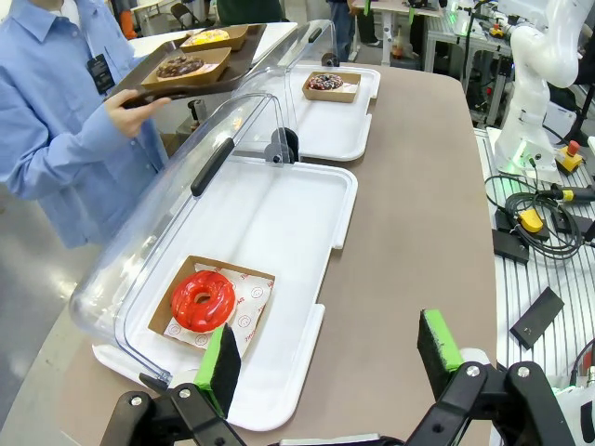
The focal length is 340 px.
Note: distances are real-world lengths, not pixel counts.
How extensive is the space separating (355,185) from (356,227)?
78 millimetres

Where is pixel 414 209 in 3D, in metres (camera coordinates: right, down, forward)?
(0.206, -0.032, 0.569)

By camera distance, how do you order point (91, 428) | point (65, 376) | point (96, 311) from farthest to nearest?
point (65, 376)
point (91, 428)
point (96, 311)

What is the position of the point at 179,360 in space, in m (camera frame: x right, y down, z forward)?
(-0.149, 0.170, 0.390)

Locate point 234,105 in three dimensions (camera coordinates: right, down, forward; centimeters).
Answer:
(-9.4, -18.4, 48.0)

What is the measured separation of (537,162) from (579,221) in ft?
0.722

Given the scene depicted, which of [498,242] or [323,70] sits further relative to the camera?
[323,70]

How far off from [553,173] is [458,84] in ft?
1.323

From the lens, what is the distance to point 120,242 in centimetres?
32.8

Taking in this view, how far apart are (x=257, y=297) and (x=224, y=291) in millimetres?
49

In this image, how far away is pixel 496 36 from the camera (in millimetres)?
1756

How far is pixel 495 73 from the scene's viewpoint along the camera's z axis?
2.041m

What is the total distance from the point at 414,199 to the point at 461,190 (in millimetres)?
107

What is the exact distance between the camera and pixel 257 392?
0.381m

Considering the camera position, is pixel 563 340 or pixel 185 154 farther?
pixel 563 340

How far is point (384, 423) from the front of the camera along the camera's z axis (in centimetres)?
34.7

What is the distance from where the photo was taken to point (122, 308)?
275mm

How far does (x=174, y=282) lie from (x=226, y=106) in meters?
0.276

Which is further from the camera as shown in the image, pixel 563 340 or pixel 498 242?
pixel 498 242

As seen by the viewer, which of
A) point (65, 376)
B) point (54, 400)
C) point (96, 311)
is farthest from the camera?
point (54, 400)

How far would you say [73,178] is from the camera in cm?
54.4

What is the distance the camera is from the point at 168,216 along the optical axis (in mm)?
331

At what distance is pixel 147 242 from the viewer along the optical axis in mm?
317
